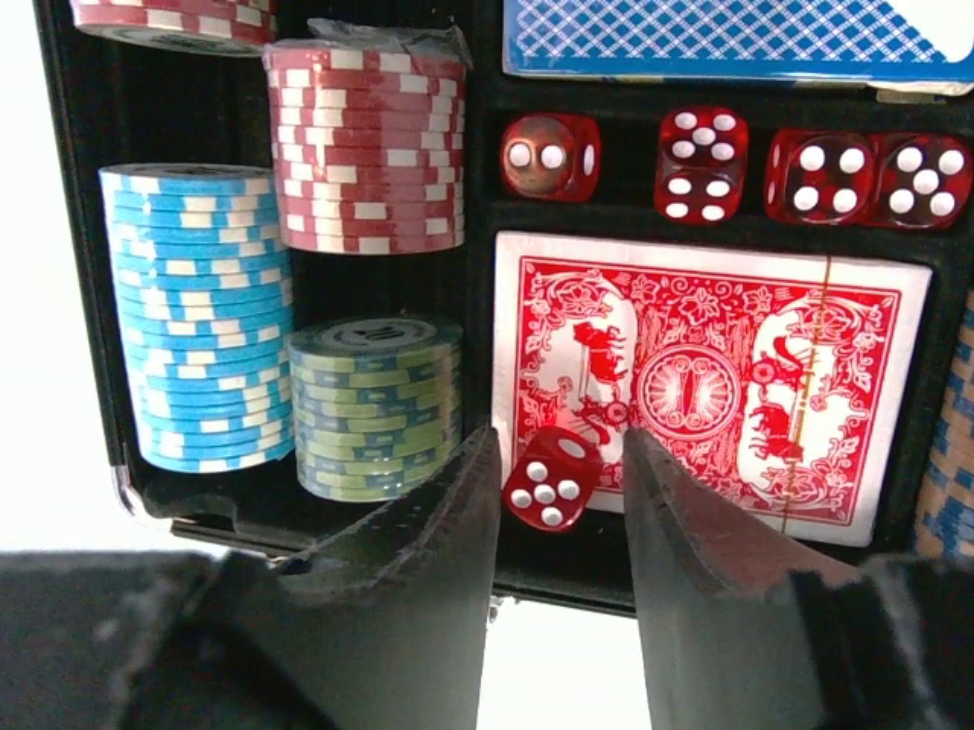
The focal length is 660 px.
Operator: Let's figure out how wide the red dice located at (702, 152) is.
Robot: 1.8 cm
Operator: Report the depth value at the red dice located at (702, 152).
Robot: 13.3 cm
